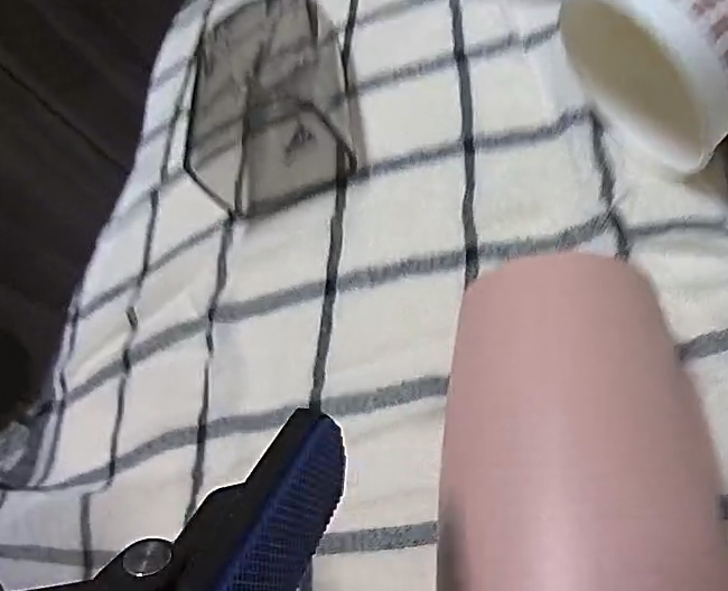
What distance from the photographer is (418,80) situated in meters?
0.312

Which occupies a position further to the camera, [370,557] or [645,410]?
[370,557]

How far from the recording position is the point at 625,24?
18.6 cm

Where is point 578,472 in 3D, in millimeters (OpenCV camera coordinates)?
(45, 40, 144)

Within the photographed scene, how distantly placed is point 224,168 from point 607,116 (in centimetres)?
17.2

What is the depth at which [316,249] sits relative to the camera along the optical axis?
29.7cm

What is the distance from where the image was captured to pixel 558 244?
23.8cm

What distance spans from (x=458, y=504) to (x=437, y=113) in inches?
7.41

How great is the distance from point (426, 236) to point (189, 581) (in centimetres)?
20.0

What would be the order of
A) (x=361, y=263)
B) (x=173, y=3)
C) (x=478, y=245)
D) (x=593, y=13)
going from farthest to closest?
(x=173, y=3), (x=361, y=263), (x=478, y=245), (x=593, y=13)

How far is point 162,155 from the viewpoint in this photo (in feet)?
1.289

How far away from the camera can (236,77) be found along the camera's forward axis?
325 mm

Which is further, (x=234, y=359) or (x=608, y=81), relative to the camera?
(x=234, y=359)

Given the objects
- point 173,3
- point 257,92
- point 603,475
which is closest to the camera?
point 603,475

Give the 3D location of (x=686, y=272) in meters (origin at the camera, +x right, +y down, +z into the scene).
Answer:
(0.104, -0.007, 0.208)

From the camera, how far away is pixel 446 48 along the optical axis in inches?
12.28

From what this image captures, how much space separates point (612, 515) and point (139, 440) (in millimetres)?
233

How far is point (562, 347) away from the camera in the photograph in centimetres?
16.3

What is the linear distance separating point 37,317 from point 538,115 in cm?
87.1

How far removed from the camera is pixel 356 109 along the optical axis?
324mm

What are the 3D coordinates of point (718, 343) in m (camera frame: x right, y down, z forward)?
(0.108, 0.016, 0.193)

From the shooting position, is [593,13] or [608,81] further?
[608,81]

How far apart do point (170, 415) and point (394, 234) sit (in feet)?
0.427
